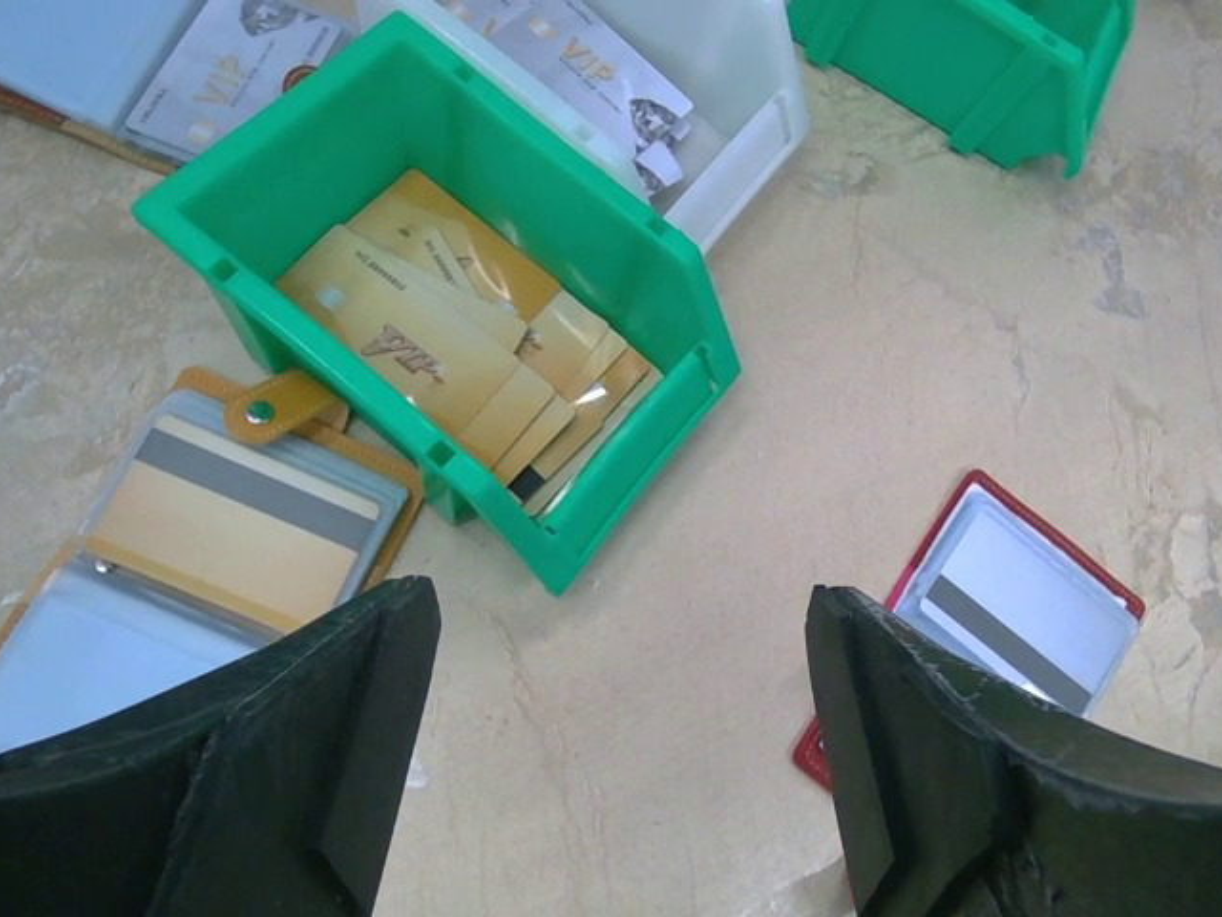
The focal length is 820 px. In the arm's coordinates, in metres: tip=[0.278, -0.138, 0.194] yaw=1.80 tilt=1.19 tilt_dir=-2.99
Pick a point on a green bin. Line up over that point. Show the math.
Green bin: pixel (396, 109)
Spot straight below the gripper: (547, 684)
Offset right in the image ≈ -0.072 m
Offset up in the image ≈ 0.210 m
Image right, in the arm's axes = (cos(yaw), sin(yaw)) = (cos(1.80), sin(1.80)) = (-0.227, 0.974)
Image up, in the arm's axes = (-sin(yaw), cos(yaw)) = (-0.974, -0.227)
Move = offset right × image right + offset up × image up = -0.072 × (-0.227, 0.974) + 0.210 × (-0.974, -0.227) = (-0.188, -0.118) m
Goal = tip + move = (0.278, -0.138) + (-0.188, -0.118) = (0.090, -0.256) m
Distance to move = √((-0.188)² + (-0.118)²) = 0.222 m
Lined up before the move (within 0.02 m)? 0.222 ≥ 0.02, so no
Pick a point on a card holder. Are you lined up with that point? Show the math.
Card holder: pixel (136, 616)
Spot straight below the gripper: (547, 684)
Offset right in the image ≈ -0.143 m
Offset up in the image ≈ 0.019 m
Image right, in the arm's axes = (cos(yaw), sin(yaw)) = (cos(1.80), sin(1.80)) = (-0.227, 0.974)
Image up, in the arm's axes = (-sin(yaw), cos(yaw)) = (-0.974, -0.227)
Move = offset right × image right + offset up × image up = -0.143 × (-0.227, 0.974) + 0.019 × (-0.974, -0.227) = (0.014, -0.144) m
Goal = tip + move = (0.278, -0.138) + (0.014, -0.144) = (0.292, -0.282) m
Distance to move = √(0.014² + (-0.144)²) = 0.145 m
Lined up (within 0.02 m)? 0.145 ≥ 0.02, so no
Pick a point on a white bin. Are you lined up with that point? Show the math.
White bin: pixel (715, 42)
Spot straight below the gripper: (547, 684)
Offset right in the image ≈ 0.059 m
Offset up in the image ≈ 0.280 m
Image right, in the arm's axes = (cos(yaw), sin(yaw)) = (cos(1.80), sin(1.80)) = (-0.227, 0.974)
Image up, in the arm's axes = (-sin(yaw), cos(yaw)) = (-0.974, -0.227)
Move = offset right × image right + offset up × image up = 0.059 × (-0.227, 0.974) + 0.280 × (-0.974, -0.227) = (-0.286, -0.006) m
Goal = tip + move = (0.278, -0.138) + (-0.286, -0.006) = (-0.008, -0.144) m
Distance to move = √((-0.286)² + (-0.006)²) = 0.286 m
Lined up (within 0.02 m)? 0.286 ≥ 0.02, so no
